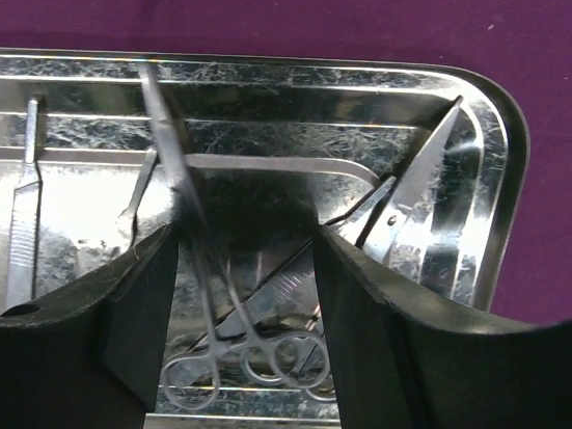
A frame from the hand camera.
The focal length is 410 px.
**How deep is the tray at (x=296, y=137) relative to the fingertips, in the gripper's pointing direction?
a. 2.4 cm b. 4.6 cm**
a

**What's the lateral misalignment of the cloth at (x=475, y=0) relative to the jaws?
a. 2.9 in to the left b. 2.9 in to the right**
b

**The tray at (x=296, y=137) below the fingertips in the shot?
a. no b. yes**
a

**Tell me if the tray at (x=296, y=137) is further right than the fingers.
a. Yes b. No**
a

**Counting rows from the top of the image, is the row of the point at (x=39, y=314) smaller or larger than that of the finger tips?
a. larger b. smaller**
a

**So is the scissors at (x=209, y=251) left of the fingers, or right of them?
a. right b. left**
b

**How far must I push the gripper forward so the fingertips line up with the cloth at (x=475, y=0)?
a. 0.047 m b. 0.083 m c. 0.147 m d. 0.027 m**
a

